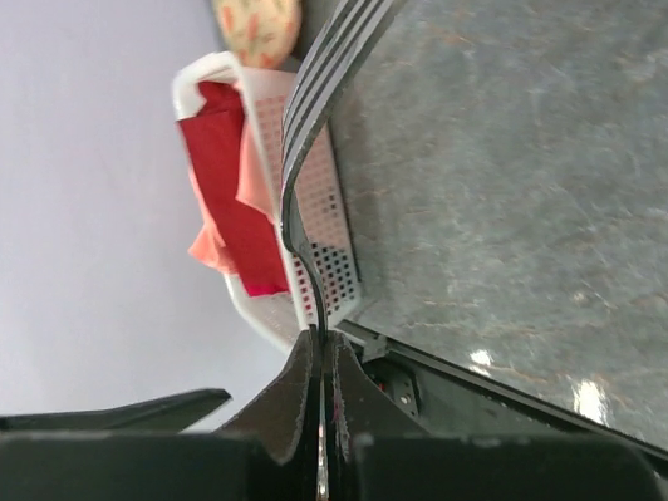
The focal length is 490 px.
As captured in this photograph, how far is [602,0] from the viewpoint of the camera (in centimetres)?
26.8

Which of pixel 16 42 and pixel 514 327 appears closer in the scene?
pixel 514 327

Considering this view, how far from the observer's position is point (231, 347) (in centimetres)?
89.4

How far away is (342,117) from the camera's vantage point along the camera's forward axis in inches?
20.62

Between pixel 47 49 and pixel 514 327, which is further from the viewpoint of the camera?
pixel 47 49

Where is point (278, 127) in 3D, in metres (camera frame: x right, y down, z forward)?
(-0.056, -0.122, 0.490)

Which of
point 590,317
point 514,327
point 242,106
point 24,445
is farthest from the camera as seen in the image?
point 242,106

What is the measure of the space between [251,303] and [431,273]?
0.34m

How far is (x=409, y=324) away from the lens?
1.797 feet

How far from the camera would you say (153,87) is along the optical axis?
2.564 feet

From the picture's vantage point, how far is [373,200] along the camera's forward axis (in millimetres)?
527

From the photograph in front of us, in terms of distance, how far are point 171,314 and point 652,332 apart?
71.4 cm

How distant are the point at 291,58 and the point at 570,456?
57.3 centimetres

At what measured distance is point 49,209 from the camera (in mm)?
729

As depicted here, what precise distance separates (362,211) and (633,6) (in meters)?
0.33

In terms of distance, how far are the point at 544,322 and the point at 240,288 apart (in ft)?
1.57

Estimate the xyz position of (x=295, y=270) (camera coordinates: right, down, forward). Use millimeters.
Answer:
(-40, 21, 517)

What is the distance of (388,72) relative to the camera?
0.44m

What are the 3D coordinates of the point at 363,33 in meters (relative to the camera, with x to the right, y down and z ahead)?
(0.006, -0.045, 0.103)

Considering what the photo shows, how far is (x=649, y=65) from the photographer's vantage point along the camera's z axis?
25.9 centimetres

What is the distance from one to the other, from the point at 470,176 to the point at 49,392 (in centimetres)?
71.3

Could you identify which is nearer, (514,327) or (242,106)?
(514,327)

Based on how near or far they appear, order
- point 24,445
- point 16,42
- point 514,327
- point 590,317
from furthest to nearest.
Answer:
1. point 16,42
2. point 514,327
3. point 590,317
4. point 24,445
